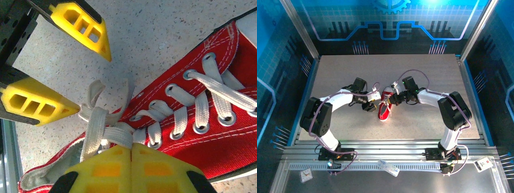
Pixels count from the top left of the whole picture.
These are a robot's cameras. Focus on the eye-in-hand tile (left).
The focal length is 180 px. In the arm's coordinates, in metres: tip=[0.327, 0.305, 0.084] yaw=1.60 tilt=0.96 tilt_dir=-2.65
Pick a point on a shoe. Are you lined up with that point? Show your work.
Shoe: pixel (235, 154)
Spot straight below the gripper: (177, 152)
Offset right in the image: about 0.046 m
Offset up in the image: about -0.001 m
Image right, in the arm's axes = (cos(yaw), sin(yaw)) = (cos(1.60), sin(1.60)) = (-0.029, 1.000)
Image up, in the arm's axes = (-sin(yaw), cos(yaw)) = (-1.000, -0.029)
Move = offset right * image right + offset up * image up = 0.046 * (-0.029, 1.000) + (-0.001) * (-1.000, -0.029) = (0.000, 0.046) m
Target = tip + move = (0.327, 0.305) + (0.000, 0.046) = (0.327, 0.351) m
Length of the move = sqrt(0.000^2 + 0.046^2) = 0.046 m
Lined up (within 0.02 m)? 0.046 >= 0.02, so no
